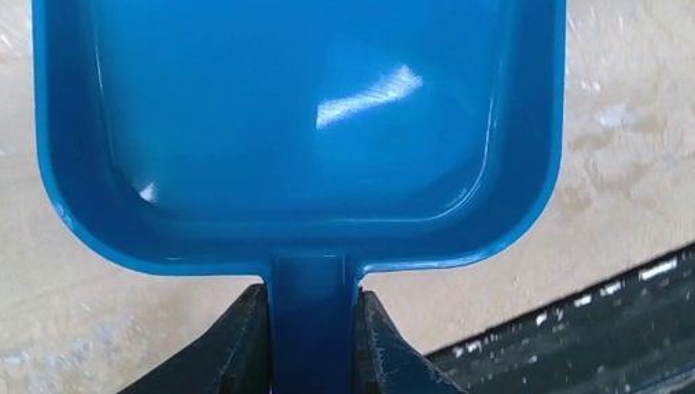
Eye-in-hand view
Say which is more distant from the camera: the point at 658,19 or the point at 342,94.

The point at 658,19

What's the spatial distance between the point at 675,124 and the pan at pixel 295,45?

180 millimeters

In this picture, how far from the camera is the point at 629,324?

274 millimeters

